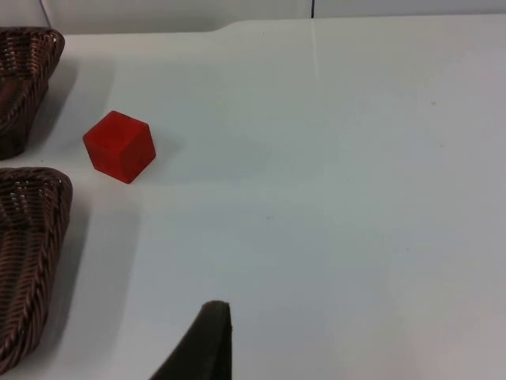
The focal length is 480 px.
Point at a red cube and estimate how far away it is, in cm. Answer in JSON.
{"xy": [119, 146], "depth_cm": 49.4}
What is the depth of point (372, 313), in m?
0.42
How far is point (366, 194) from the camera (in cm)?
50.4
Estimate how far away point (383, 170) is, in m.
0.52
